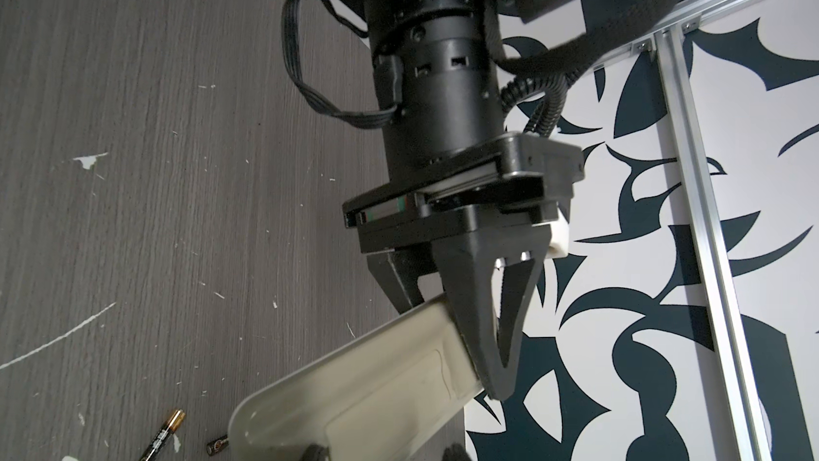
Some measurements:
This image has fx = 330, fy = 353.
**Question:** Measuring the gap starting at the batteries and ending at the gripper, which direction would the ruler point, from the camera's view, right or left?
**Answer:** right

**Question:** Poking the batteries so it moves away from the image's vertical centre line: right or left side?
**Answer:** right

